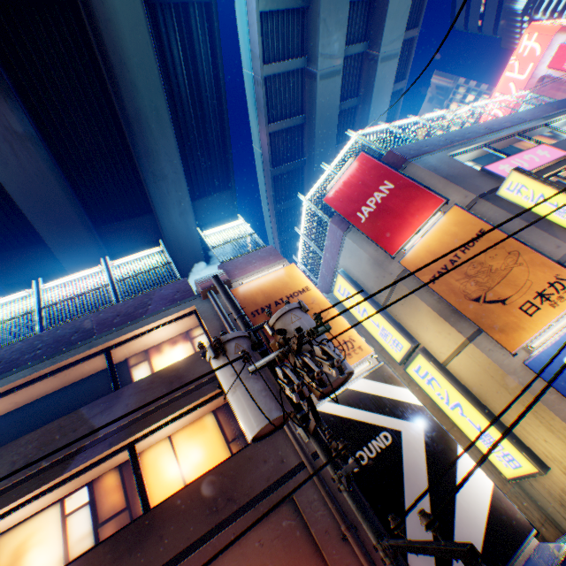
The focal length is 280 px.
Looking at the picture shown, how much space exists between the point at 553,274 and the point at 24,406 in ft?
51.0

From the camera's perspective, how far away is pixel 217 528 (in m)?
5.79

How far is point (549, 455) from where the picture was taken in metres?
8.06

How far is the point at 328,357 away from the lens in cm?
380

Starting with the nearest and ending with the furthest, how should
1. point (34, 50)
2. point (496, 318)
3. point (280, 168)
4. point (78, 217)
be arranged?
1. point (496, 318)
2. point (34, 50)
3. point (78, 217)
4. point (280, 168)

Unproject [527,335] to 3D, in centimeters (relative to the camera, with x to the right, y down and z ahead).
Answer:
(689, 148, 798)

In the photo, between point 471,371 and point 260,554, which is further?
point 471,371

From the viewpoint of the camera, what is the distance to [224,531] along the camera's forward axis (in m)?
5.77

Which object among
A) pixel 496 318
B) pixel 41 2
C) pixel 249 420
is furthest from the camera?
pixel 41 2

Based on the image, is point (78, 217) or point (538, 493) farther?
point (78, 217)

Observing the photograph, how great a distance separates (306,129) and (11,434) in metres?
23.8

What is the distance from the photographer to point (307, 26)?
58.0ft

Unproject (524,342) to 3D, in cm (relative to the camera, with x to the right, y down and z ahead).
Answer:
(682, 168, 798)

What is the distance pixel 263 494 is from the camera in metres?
6.18

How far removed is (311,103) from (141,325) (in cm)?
1956

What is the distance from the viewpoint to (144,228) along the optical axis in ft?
71.8

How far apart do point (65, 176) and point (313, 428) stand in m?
20.3

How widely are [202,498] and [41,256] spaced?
817 inches

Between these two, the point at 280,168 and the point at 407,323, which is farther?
the point at 280,168

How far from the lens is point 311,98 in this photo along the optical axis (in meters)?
20.2

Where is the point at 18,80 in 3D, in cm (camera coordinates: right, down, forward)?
(-1290, -984, 1378)

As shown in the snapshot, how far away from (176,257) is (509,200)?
71.8ft

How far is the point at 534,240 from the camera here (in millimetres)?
8477
